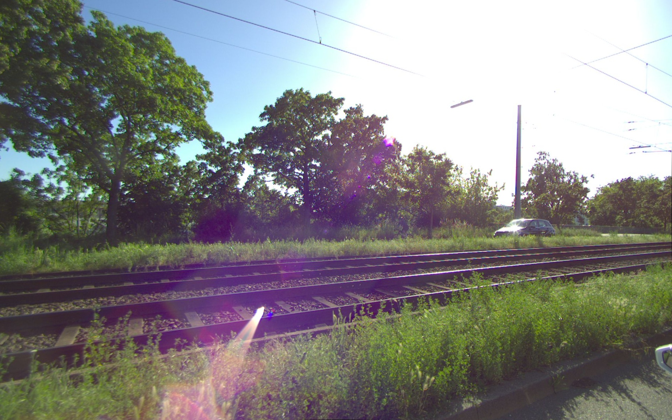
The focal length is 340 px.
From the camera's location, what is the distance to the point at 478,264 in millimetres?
9774

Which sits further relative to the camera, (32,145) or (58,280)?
(32,145)

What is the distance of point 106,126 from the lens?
61.7 ft

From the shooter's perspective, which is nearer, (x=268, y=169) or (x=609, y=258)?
(x=609, y=258)

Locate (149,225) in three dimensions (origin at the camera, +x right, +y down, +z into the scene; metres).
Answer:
(-11.34, 0.72, 20.65)

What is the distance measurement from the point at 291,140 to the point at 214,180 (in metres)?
6.46

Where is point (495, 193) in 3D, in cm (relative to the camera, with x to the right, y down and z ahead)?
(1768, -205, 3883)

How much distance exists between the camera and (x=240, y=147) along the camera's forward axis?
23657 mm

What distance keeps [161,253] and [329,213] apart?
2499 cm

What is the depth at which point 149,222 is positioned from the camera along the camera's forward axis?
69.0ft

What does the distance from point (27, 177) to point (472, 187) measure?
37066mm

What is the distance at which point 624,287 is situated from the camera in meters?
5.73

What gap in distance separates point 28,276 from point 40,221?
15126 mm

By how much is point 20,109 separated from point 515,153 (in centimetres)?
3262

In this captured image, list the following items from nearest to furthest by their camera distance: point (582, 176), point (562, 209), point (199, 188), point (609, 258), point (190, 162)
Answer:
1. point (609, 258)
2. point (199, 188)
3. point (190, 162)
4. point (562, 209)
5. point (582, 176)

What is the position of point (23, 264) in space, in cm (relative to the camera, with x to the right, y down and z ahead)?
(-666, 104, 728)

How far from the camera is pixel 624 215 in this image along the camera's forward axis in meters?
61.7

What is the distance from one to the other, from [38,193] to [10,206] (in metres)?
8.31

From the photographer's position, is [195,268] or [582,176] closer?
[195,268]

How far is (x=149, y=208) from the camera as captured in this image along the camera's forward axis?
20.8 meters

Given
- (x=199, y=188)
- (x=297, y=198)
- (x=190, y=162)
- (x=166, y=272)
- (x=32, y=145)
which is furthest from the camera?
(x=297, y=198)

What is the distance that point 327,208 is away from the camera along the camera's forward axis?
27.3 m

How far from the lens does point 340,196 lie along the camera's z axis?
2678cm
